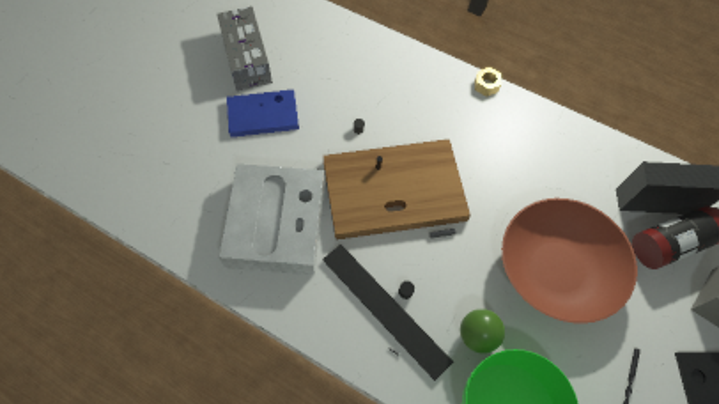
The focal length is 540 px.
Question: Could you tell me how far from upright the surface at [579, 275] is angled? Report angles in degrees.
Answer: 89 deg

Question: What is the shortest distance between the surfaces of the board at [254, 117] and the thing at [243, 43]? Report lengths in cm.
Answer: 1.9 cm

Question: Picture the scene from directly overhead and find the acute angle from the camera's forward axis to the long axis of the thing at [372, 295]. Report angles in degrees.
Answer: 46 deg

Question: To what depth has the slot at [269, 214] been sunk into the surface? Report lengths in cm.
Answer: 0.8 cm

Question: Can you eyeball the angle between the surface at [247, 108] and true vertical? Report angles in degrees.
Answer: 90 deg

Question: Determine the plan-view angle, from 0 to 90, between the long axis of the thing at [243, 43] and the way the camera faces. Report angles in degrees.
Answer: 20 deg

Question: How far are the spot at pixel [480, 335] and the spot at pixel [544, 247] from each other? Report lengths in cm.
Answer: 18.7 cm

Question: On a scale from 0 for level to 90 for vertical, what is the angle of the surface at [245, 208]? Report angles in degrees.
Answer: 0 deg

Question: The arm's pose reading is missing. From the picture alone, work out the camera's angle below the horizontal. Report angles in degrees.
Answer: 64 deg

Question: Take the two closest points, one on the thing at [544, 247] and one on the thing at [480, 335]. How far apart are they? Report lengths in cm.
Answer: 4.0 cm

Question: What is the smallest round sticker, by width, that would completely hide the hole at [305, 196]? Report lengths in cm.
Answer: 2.0 cm

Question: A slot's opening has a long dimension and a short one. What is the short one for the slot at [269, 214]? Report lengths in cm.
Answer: 3.4 cm

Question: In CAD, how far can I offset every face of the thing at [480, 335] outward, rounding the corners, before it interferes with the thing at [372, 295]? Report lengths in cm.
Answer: 2.6 cm

